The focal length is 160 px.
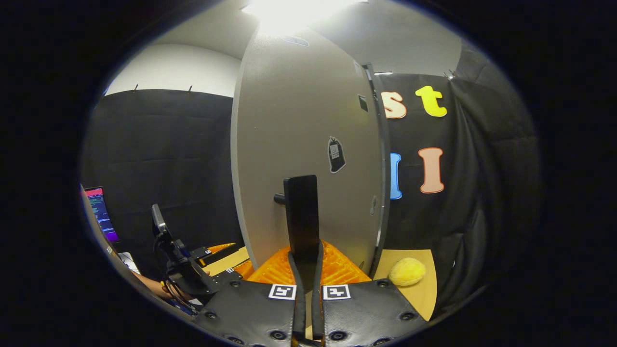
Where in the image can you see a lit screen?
(99, 212)

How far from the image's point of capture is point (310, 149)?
0.542 feet

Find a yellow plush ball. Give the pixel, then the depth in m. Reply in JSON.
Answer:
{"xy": [407, 271], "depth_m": 0.423}

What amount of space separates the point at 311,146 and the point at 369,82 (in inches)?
15.36

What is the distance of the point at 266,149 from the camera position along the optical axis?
0.121 meters

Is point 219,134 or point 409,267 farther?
point 219,134

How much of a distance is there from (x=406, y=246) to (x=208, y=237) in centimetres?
159.8

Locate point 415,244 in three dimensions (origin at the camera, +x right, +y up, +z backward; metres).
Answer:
(0.719, -0.519, -0.762)

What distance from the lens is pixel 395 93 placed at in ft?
2.544

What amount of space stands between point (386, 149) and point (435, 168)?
0.661 metres

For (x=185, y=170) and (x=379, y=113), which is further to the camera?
(x=185, y=170)

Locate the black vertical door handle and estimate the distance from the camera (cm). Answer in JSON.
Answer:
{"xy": [301, 207], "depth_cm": 11.5}

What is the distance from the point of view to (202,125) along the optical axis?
119.8 cm

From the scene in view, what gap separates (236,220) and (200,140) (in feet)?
3.436

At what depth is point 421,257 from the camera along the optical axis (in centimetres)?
57.2

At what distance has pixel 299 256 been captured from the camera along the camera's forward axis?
111 mm

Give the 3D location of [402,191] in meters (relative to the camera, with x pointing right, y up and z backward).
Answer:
(0.565, -0.102, -0.809)

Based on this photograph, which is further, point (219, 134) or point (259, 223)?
point (219, 134)

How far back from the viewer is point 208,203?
119.6 cm

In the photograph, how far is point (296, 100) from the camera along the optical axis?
0.148 meters
